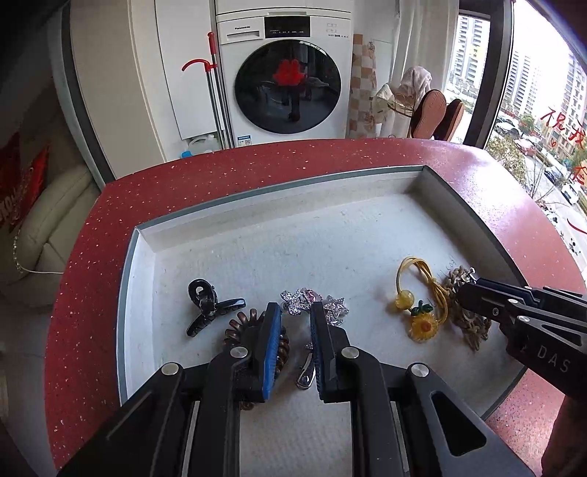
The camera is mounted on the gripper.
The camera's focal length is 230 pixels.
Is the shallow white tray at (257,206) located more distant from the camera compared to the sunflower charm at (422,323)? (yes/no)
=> Yes
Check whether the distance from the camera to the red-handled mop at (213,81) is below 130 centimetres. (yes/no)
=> Yes
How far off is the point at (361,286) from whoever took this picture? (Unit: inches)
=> 6.1 inches
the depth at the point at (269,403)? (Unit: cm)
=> 10.9 centimetres
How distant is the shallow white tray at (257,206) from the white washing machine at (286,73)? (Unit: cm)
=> 95.1 centimetres
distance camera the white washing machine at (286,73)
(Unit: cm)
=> 77.4 centimetres
